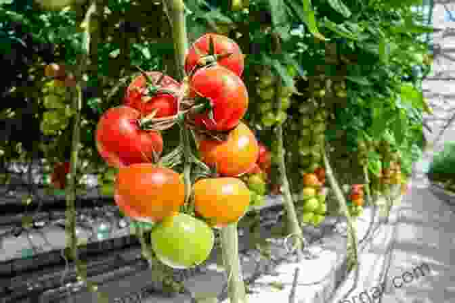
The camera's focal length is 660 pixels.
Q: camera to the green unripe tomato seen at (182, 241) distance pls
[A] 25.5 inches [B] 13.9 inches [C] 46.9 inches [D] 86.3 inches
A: [A] 25.5 inches
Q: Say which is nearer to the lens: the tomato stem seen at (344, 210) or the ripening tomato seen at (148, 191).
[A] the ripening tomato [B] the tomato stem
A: [A] the ripening tomato
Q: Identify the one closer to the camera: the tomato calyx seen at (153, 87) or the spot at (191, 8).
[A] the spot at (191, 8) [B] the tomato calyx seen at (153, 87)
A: [B] the tomato calyx seen at (153, 87)
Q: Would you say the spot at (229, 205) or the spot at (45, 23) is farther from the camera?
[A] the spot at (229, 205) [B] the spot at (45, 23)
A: [B] the spot at (45, 23)
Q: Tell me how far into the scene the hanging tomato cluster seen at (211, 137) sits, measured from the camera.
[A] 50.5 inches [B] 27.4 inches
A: [B] 27.4 inches
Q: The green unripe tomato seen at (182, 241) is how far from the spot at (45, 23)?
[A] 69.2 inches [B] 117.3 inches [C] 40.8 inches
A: [C] 40.8 inches
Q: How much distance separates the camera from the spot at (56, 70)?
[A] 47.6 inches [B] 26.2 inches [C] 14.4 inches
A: [A] 47.6 inches
